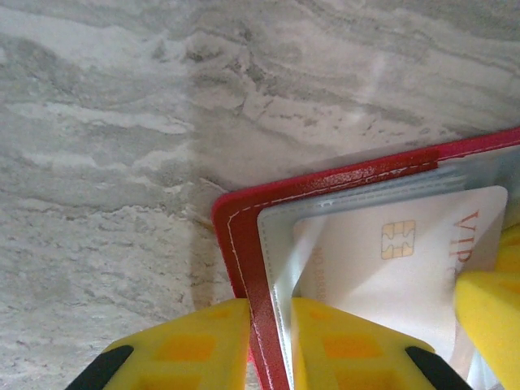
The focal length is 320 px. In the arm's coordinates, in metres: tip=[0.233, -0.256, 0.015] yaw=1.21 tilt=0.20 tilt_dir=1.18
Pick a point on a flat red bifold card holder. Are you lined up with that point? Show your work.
Flat red bifold card holder: at (242, 244)
Going straight down, the gripper lands at: (268, 315)
Error right in the image ≈ -0.006 m
Error up in the image ≈ 0.025 m
Image right, in the arm's axes = (cos(yaw), sin(yaw)) = (cos(1.21), sin(1.21)) = (0.353, 0.936)
Image up, in the arm's axes = (-sin(yaw), cos(yaw)) = (-0.936, 0.353)
Move = error right * image right + error up * image up = -0.006 * (0.353, 0.936) + 0.025 * (-0.936, 0.353) = (-0.026, 0.003) m
New position = tip + move = (0.233, -0.256) + (-0.026, 0.003) = (0.207, -0.253) m
Distance to move = sqrt((-0.026)^2 + 0.003^2) = 0.026 m
Lined up (within 0.02 m)? 0.026 >= 0.02, so no
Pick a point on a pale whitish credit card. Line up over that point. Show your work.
Pale whitish credit card: at (391, 275)
Going straight down, the gripper lands at: (268, 315)
Error right in the image ≈ 0.035 m
Error up in the image ≈ 0.012 m
Image right, in the arm's axes = (cos(yaw), sin(yaw)) = (cos(1.21), sin(1.21)) = (0.353, 0.936)
Image up, in the arm's axes = (-sin(yaw), cos(yaw)) = (-0.936, 0.353)
Move = error right * image right + error up * image up = 0.035 * (0.353, 0.936) + 0.012 * (-0.936, 0.353) = (0.001, 0.037) m
New position = tip + move = (0.233, -0.256) + (0.001, 0.037) = (0.234, -0.219) m
Distance to move = sqrt(0.001^2 + 0.037^2) = 0.037 m
Lined up before moving (within 0.02 m)? 0.037 >= 0.02, so no
